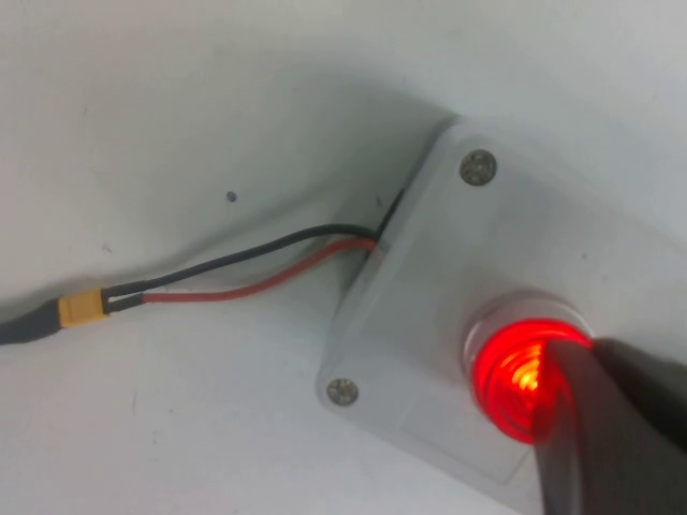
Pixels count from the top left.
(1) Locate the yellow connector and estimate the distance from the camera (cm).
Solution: (x=83, y=309), 21 cm
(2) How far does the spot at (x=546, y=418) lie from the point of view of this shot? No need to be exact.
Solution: 11 cm
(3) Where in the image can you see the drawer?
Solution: This photo doesn't show any drawer.
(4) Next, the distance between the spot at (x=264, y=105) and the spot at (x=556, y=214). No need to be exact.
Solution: 10 cm
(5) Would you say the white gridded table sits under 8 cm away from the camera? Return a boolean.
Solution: I can't see the white gridded table here.
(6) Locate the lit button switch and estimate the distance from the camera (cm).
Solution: (x=513, y=377), 13 cm
